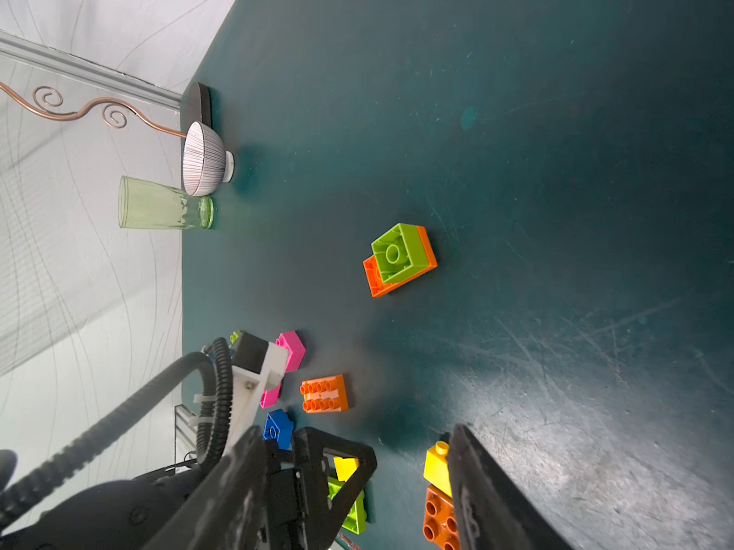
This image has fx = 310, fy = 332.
[request] If crop_x is updated from the yellow brick @ (x=437, y=455)'s center x to the orange brick @ (x=324, y=392)'s center x, does the crop move toward the right or left?
A) right B) left
[reply] B)
[request] Quick one: tapping the orange brick @ (x=324, y=392) to move it farther from the yellow brick @ (x=437, y=455). right or left side, as seen in the image?
A) right B) left
[reply] A)
[request] To touch the orange brick @ (x=324, y=392), would the camera have to travel farther than the yellow brick @ (x=437, y=455) is from it?
A) yes B) no
[reply] A)
